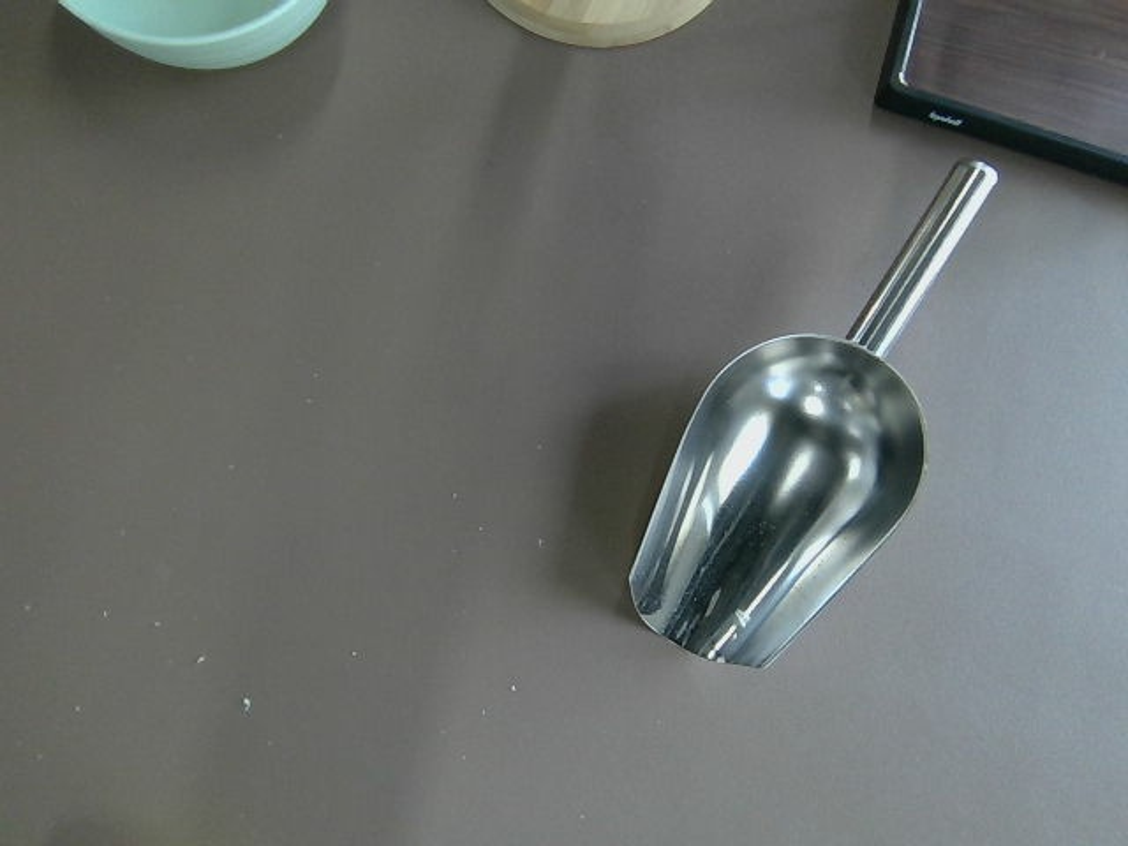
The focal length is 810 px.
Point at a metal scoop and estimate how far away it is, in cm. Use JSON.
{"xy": [797, 467], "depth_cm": 35.5}
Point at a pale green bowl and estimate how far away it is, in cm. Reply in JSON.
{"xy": [224, 36], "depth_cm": 32.6}
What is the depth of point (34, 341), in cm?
36.2
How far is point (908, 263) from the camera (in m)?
0.341
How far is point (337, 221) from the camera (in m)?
0.378
